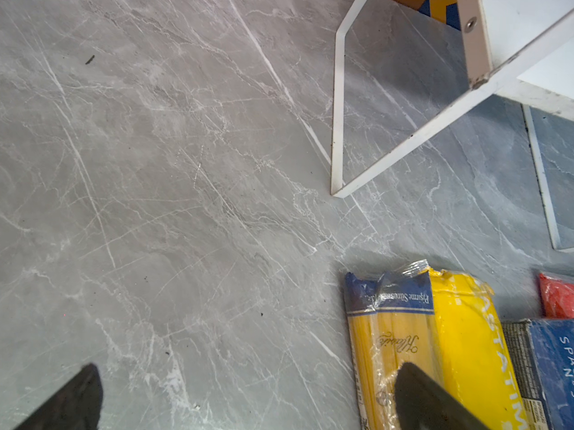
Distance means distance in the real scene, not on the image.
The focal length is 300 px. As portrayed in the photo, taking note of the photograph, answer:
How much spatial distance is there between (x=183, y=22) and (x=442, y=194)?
0.329 m

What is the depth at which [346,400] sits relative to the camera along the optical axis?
0.257 metres

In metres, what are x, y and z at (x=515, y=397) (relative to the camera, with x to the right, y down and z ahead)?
(0.186, 0.141, 0.279)

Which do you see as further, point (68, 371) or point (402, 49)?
point (402, 49)

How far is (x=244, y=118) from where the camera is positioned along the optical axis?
296 millimetres

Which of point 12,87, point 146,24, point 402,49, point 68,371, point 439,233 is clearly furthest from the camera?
point 402,49

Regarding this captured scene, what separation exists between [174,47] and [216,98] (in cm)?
6.6

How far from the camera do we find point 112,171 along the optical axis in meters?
0.236

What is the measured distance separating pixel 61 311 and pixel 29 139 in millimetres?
132

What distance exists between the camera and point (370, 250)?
30.5cm

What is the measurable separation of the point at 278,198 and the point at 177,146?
0.337ft

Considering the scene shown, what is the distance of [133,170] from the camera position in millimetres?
243

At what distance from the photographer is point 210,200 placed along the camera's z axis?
0.260m

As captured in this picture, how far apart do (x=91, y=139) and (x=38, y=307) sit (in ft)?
0.420

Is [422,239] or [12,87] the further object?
[422,239]

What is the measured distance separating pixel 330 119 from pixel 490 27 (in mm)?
173

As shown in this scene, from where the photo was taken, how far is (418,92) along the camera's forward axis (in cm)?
39.6

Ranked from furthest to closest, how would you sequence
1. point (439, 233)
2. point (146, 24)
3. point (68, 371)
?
point (439, 233), point (146, 24), point (68, 371)

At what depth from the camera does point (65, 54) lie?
24.9 centimetres

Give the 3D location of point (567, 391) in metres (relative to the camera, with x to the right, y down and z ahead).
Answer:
(0.231, 0.138, 0.288)

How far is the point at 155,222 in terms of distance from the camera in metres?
0.238

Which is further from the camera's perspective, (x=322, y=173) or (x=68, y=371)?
(x=322, y=173)

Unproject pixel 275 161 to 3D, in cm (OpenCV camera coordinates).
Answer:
(-1.3, -4.9, 29.5)
